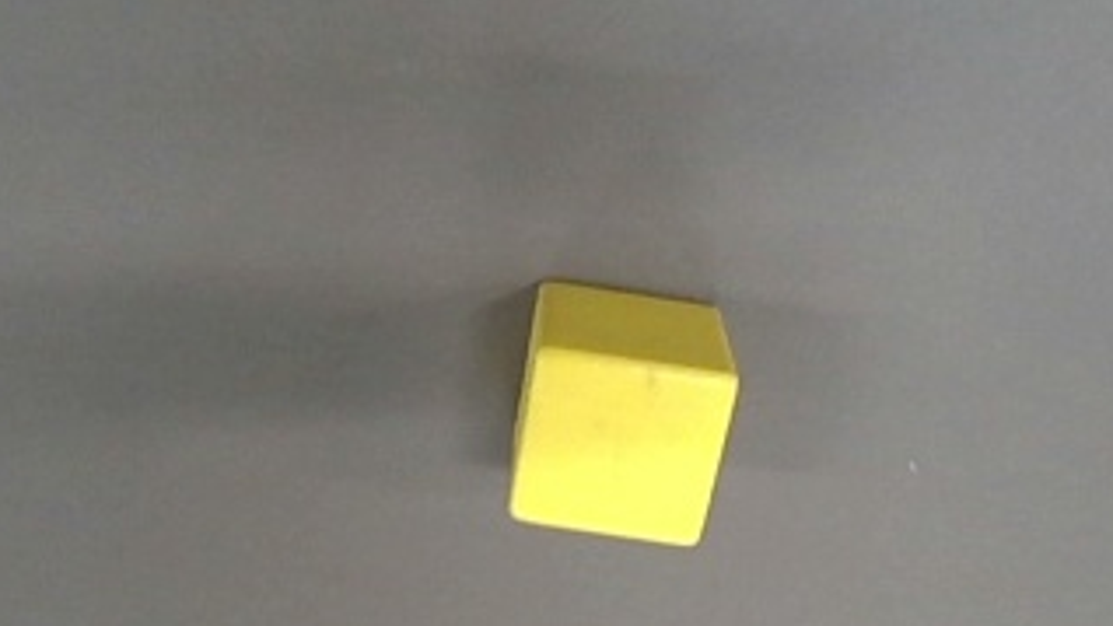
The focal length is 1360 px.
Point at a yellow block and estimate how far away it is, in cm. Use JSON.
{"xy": [635, 382], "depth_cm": 33.0}
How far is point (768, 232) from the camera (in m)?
0.364
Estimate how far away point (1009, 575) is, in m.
0.407
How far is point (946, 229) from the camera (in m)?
0.361
